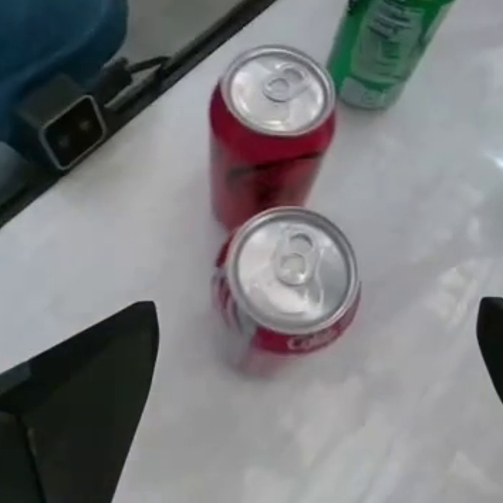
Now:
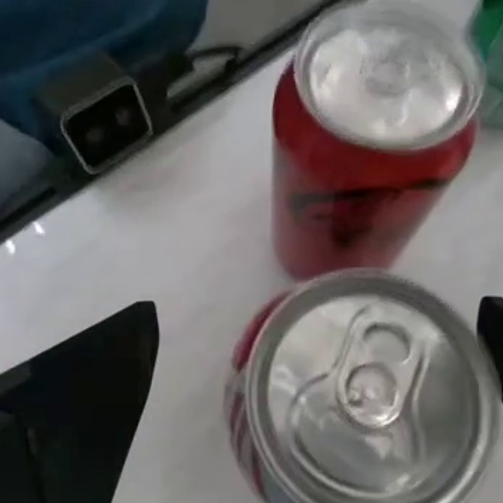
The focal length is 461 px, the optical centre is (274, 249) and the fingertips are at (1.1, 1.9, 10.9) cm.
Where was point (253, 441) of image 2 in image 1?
[234, 300]
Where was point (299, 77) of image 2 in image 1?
[224, 93]
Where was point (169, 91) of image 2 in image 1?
[112, 100]
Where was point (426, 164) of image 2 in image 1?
[308, 143]
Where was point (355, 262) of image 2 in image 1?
[274, 210]
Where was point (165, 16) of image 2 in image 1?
[99, 36]
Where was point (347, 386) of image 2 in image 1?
[281, 266]
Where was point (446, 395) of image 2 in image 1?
[333, 266]
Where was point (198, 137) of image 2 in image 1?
[139, 135]
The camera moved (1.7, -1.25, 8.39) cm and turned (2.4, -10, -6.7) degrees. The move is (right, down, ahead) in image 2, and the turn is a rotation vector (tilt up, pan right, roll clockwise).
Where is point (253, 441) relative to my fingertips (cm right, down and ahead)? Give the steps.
Match in image 1: (234, 300)
Lens distortion: small
Without the rotation = (234, 300) rotated by (-2.4, 10, 6.7) degrees = (308, 319)
Shift in y = 319 − 441 = -122 px
Pixels from centre = 319 − 249 = 70 px
Depth = (focal length × move down − pixels from centre × move ahead) ÷ shift = (461 × (-1.25) − 70 × 8.39) ÷ (-122) = (-576.25 − 587.3) ÷ (-122) = -1163.55 ÷ (-122) = 9.5 cm
Right of the camera = (x − centre x) × depth ÷ focal length = (253 − 274) × 9.5 ÷ 461 = -0.4 cm
Down from the camera = (y − centre y) × depth ÷ focal length = (441 − 249) × 9.5 ÷ 461 = 4.0 cm
From the fingertips = (right, down, depth) − fingertips = (-0.4, 4.0, 9.5) − (1.1, 1.9, 10.9) = (-1.5, 2.1, -1.4) cm
Is that point where the fingertips would close? maybe
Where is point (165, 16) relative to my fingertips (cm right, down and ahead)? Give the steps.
Match in image 1: (99, 36)
Lens distortion: small
Without the rotation = (99, 36) rotated by (-2.4, 10, 6.7) degrees = (211, 54)
Shift in x = 211 − 165 = 46 px
Pixels from centre = 211 − 274 = -63 px
Depth = (focal length × move right − pixels from centre × move ahead) ÷ shift = (461 × 1.7 − (-63) × 8.39) ÷ 46 = (783.7 − (-528.57)) ÷ 46 = 1312.27 ÷ 46 = 28.5 cm
Right of the camera = (x − centre x) × depth ÷ focal length = (165 − 274) × 28.5 ÷ 461 = -6.7 cm
Down from the camera = (y − centre y) × depth ÷ focal length = (16 − 249) × 28.5 ÷ 461 = -14.4 cm
From the fingertips = (right, down, depth) − fingertips = (-6.7, -14.4, 28.5) − (1.1, 1.9, 10.9) = (-7.8, -16.3, 17.6) cm
Is that point where the fingertips would close? no
